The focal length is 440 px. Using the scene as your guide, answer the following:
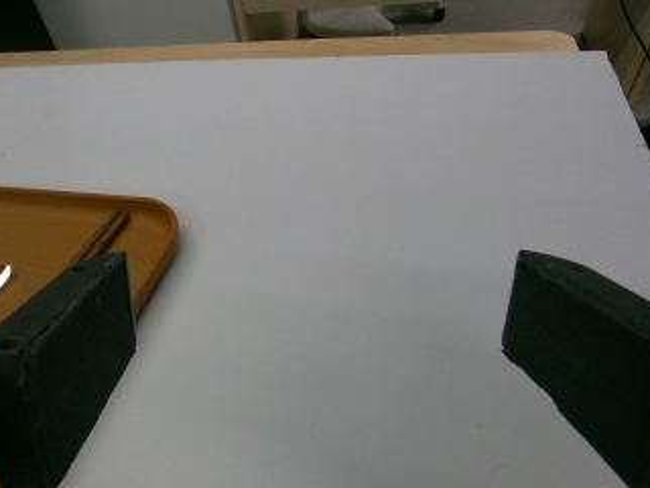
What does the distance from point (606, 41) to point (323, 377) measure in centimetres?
169.8

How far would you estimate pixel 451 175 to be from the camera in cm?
25.6

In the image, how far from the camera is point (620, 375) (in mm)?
75

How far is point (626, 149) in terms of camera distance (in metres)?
0.260

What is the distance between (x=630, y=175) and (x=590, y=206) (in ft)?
0.115

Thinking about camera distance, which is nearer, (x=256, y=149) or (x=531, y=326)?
(x=531, y=326)

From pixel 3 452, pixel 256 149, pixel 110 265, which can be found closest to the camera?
pixel 3 452

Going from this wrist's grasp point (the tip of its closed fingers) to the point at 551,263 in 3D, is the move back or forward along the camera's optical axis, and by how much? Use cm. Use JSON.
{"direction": "back", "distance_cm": 1.9}

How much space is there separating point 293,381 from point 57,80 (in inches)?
16.58

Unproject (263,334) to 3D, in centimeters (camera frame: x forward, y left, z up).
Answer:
(19.2, 2.7, -4.0)

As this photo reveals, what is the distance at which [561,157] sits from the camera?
0.853 feet

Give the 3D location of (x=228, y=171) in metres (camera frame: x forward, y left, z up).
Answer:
(0.280, 0.063, 0.046)

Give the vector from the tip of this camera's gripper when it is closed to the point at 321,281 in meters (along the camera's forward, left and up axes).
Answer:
(0.098, -0.001, -0.011)

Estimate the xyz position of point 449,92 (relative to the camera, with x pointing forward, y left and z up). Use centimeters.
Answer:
(32.3, -8.8, 10.8)

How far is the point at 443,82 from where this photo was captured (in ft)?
1.094

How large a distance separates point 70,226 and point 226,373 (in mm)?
146

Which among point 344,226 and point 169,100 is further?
point 169,100

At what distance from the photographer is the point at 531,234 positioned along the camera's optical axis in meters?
0.221

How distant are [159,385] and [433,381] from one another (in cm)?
11.0

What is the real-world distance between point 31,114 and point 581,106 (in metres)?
0.433

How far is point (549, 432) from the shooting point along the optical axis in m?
0.156

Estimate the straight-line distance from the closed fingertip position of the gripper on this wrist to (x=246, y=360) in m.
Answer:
0.088

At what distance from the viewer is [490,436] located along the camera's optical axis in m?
0.157

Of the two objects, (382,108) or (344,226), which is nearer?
(344,226)

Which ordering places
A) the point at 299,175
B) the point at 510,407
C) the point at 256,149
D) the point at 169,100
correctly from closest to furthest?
1. the point at 510,407
2. the point at 299,175
3. the point at 256,149
4. the point at 169,100

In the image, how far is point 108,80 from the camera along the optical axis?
1.336 ft

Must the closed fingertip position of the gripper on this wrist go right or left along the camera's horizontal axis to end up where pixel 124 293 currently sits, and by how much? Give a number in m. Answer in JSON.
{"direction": "left", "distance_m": 0.038}
